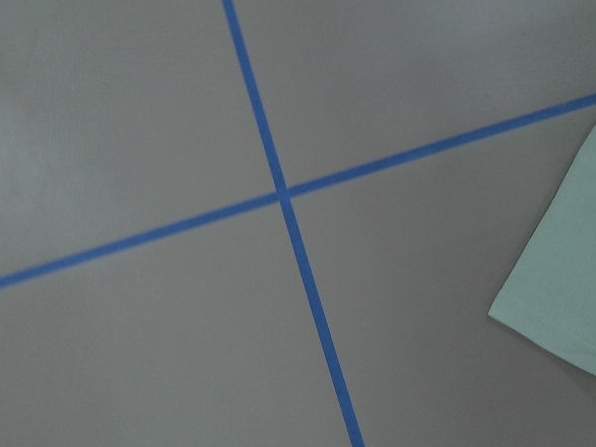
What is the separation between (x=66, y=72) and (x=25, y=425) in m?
0.326

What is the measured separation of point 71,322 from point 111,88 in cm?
22.1

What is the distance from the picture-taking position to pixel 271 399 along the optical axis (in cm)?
39.8

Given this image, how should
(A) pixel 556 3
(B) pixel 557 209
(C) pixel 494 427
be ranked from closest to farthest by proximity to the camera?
1. (C) pixel 494 427
2. (B) pixel 557 209
3. (A) pixel 556 3

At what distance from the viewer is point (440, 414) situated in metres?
0.386

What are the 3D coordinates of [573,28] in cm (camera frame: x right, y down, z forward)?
(25.8, -18.3, 43.5)

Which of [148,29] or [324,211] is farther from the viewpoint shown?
[148,29]

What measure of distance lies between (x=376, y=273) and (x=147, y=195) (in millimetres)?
219

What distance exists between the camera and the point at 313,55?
44.9 centimetres

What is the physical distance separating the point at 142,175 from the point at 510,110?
34.3cm

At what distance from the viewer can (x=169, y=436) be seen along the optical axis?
0.400m

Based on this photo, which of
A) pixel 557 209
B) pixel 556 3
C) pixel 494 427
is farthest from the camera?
pixel 556 3

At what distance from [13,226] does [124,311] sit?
135 millimetres

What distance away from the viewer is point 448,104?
432 mm

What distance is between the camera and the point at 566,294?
1.294 ft

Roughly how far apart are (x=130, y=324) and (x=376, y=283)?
218 mm

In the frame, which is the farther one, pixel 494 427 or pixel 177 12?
pixel 177 12

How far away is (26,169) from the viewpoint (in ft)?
1.478

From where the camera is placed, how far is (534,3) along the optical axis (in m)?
0.442

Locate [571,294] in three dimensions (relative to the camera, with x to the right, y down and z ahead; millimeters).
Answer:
(231, 60, 394)

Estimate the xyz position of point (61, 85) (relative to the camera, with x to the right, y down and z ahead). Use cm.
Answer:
(-23.0, -13.4, 46.3)

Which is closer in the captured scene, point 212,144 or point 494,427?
point 494,427

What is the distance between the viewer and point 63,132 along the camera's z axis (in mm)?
454
